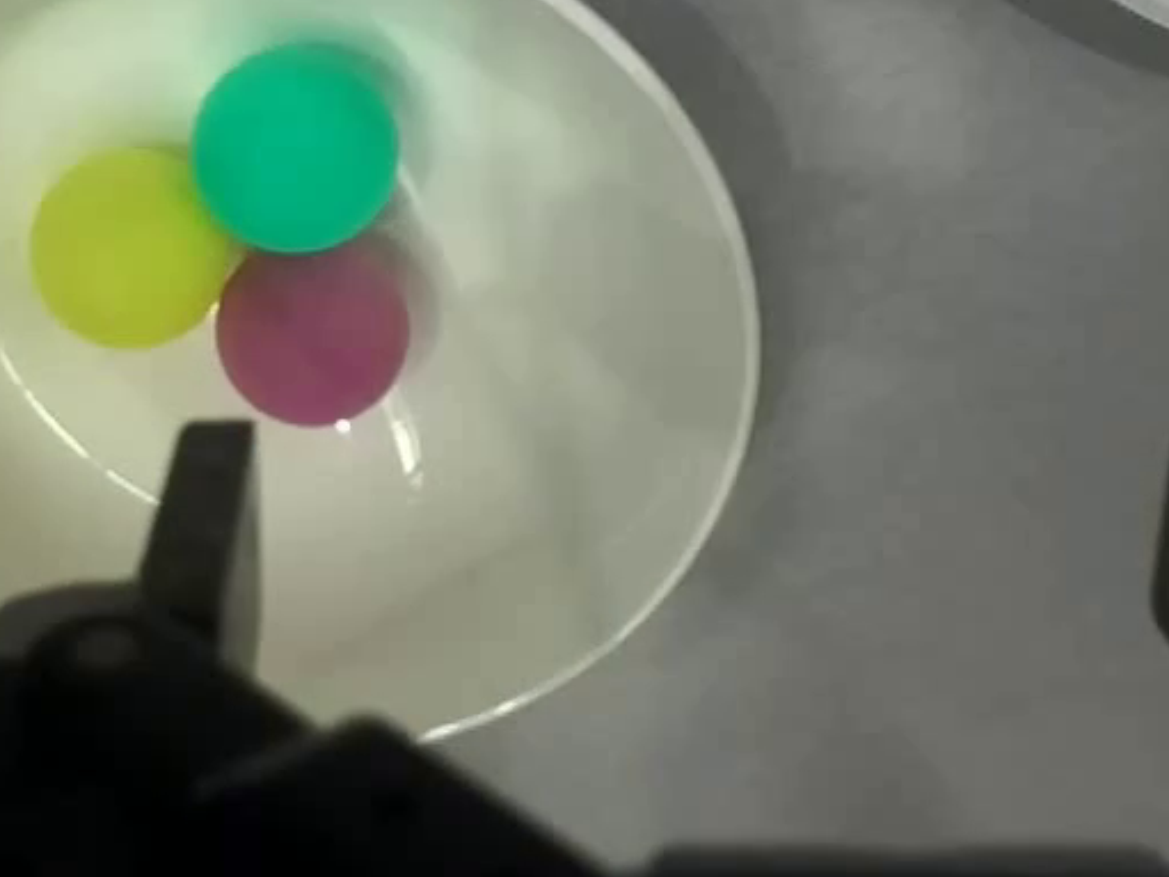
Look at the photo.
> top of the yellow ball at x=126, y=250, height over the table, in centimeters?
3.7cm
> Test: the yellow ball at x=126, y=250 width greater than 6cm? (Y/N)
N
